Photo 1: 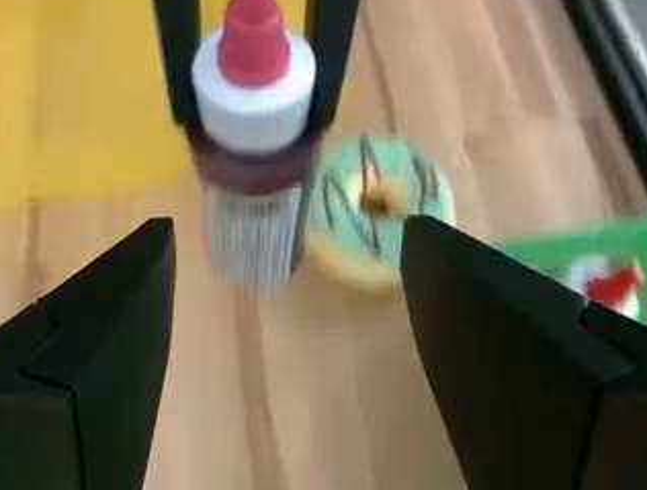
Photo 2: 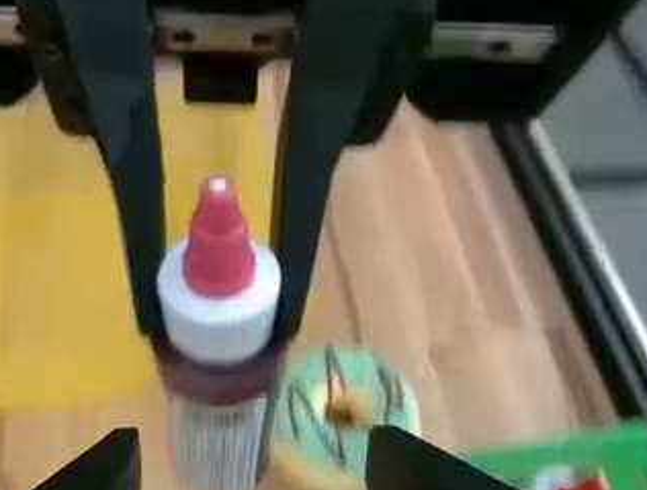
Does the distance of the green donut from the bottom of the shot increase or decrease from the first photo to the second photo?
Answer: Decrease.
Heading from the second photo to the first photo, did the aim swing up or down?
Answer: Down.
